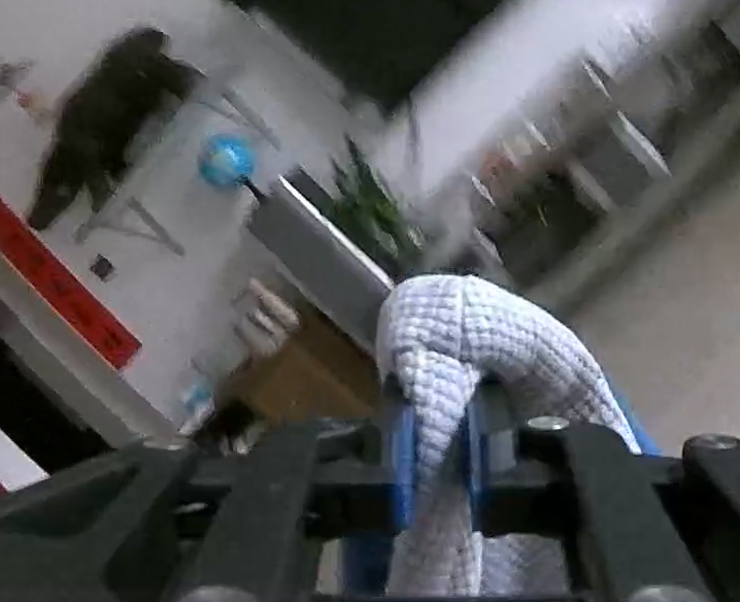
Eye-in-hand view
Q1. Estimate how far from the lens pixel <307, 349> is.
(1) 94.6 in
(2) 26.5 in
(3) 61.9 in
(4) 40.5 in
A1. 1

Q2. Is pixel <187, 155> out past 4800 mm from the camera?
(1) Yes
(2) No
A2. 2

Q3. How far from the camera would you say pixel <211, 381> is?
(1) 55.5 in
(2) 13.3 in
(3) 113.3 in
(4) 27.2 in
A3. 3

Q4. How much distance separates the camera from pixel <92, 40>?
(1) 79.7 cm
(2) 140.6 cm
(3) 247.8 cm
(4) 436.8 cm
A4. 3

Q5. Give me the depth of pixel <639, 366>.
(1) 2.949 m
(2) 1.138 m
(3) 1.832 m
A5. 3

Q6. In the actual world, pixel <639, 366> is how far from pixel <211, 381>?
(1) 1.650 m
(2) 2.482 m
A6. 1

